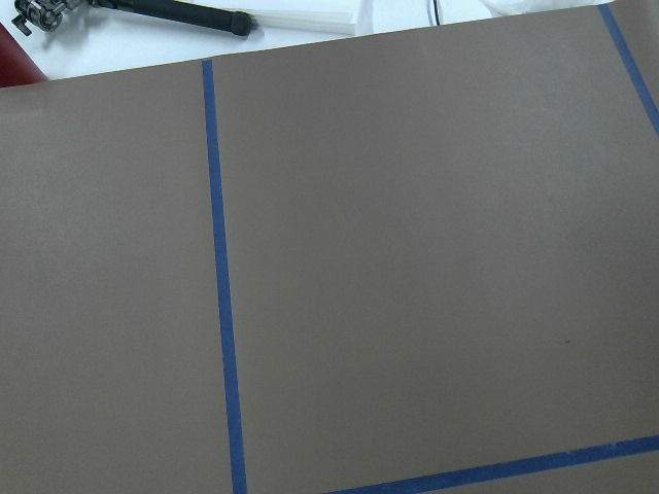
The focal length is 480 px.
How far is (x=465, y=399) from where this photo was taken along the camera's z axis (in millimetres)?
356

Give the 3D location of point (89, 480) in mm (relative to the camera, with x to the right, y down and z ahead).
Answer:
(-174, 166, 344)

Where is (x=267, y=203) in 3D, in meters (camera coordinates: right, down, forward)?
(-0.054, -0.040, 0.415)

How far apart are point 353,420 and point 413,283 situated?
0.116m

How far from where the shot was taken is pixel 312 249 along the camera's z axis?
15.73 inches

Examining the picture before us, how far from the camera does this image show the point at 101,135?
1.452ft

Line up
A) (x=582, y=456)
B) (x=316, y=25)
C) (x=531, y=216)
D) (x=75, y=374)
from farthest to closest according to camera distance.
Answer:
1. (x=316, y=25)
2. (x=531, y=216)
3. (x=75, y=374)
4. (x=582, y=456)

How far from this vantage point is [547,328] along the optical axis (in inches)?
14.64

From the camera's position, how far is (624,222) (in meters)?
0.400

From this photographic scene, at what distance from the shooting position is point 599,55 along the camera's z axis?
45.8 centimetres

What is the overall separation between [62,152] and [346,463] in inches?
14.39

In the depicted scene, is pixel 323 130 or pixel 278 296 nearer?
pixel 278 296

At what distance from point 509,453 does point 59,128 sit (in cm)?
47.3

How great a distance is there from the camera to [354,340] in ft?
1.224

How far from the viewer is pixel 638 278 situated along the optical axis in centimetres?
38.3

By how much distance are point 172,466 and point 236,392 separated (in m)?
0.067

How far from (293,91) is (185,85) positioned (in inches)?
4.10

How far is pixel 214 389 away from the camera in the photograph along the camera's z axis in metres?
0.364

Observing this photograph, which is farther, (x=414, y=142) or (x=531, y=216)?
(x=414, y=142)

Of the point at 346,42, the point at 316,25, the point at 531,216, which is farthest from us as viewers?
the point at 316,25

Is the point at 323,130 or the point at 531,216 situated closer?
the point at 531,216

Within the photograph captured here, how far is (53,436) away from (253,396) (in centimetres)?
15.2

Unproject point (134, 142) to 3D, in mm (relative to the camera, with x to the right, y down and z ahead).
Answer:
(-179, -98, 439)
